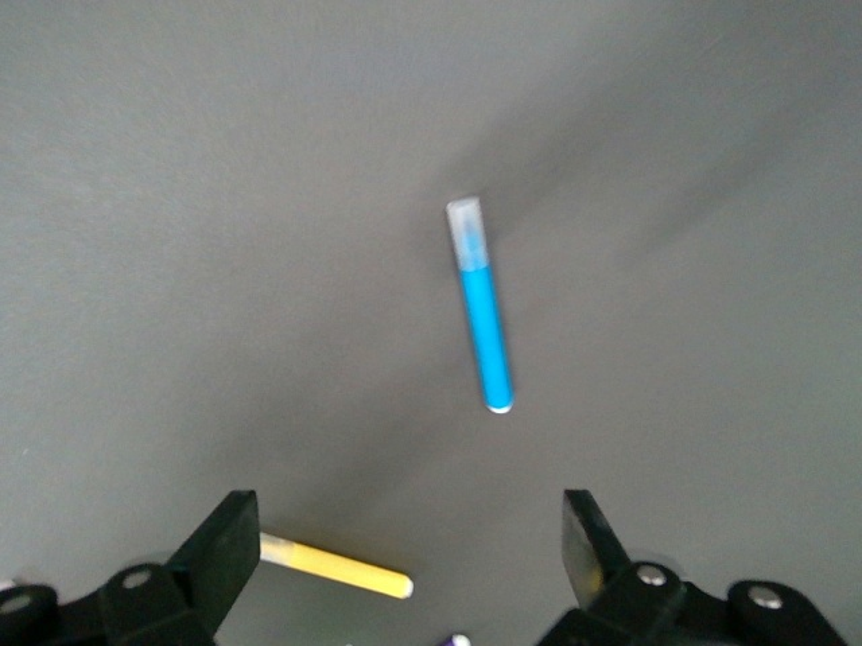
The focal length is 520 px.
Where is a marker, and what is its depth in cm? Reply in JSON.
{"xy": [481, 316], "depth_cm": 29.1}
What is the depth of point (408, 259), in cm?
27.6
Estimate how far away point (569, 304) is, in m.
0.303
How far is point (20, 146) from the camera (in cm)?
22.7
